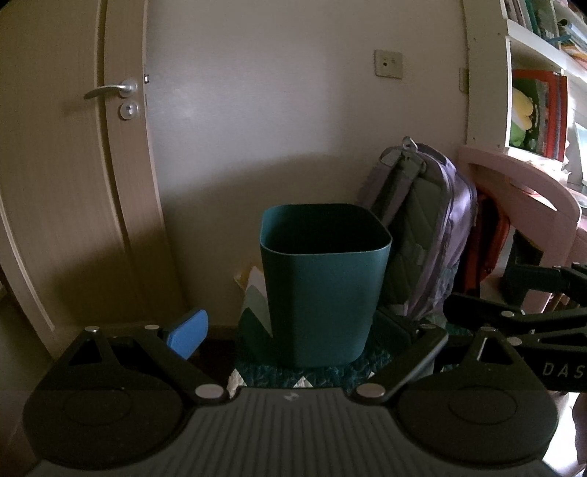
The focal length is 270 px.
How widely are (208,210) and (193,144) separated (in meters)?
0.211

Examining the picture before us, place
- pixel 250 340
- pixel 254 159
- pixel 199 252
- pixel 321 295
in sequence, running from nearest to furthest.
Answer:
pixel 321 295
pixel 250 340
pixel 254 159
pixel 199 252

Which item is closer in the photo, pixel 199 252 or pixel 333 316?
pixel 333 316

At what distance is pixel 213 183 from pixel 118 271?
427mm

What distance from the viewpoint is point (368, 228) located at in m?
0.537

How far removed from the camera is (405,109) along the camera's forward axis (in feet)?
2.212

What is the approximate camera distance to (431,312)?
23.38 inches

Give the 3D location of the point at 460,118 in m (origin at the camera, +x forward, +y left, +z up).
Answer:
(0.668, -0.526, 0.388)

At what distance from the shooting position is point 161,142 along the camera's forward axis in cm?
70.8

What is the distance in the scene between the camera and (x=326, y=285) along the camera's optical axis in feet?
1.337

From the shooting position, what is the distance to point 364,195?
66.5 cm

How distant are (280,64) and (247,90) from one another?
0.380ft

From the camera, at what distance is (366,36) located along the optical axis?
1.893ft

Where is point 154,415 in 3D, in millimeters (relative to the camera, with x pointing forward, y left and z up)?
(48, 32, -40)

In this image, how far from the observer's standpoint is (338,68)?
2.055 feet

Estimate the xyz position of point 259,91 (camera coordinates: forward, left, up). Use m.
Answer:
(0.656, 0.086, 0.412)

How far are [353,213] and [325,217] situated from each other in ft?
0.204

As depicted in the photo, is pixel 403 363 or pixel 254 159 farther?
pixel 254 159

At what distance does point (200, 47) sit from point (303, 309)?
71.7cm

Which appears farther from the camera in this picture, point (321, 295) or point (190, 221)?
point (190, 221)

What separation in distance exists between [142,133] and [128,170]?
0.111 metres

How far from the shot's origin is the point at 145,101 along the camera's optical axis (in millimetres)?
569

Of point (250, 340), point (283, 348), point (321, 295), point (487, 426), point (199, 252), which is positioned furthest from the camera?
point (199, 252)
